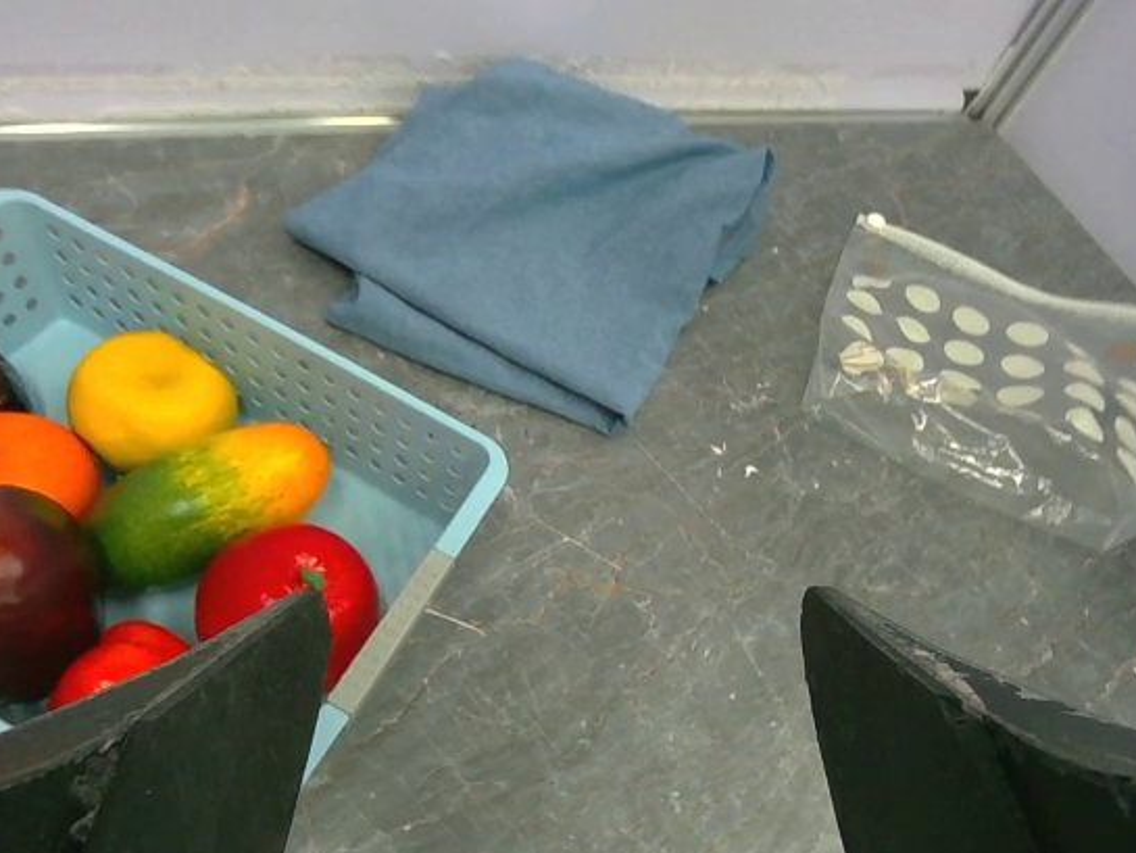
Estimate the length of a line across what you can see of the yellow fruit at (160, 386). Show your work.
True size ≈ 6.9 cm
Opposite edges: (72, 423), (213, 365)
Size in pixels = √((213 − 72)² + (423 − 365)²) = 152 px
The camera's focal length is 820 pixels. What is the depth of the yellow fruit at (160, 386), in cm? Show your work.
Distance from the camera = focal length × true size ÷ size in pixels = 820 × 6.9 ÷ 152 = 37.2 cm
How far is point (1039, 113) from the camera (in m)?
0.85
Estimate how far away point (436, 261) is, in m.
0.53
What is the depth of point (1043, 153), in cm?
84.6
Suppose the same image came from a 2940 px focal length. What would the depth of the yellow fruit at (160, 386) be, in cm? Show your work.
Distance from the camera = focal length × true size ÷ size in pixels = 2940 × 6.9 ÷ 152 = 133.5 cm
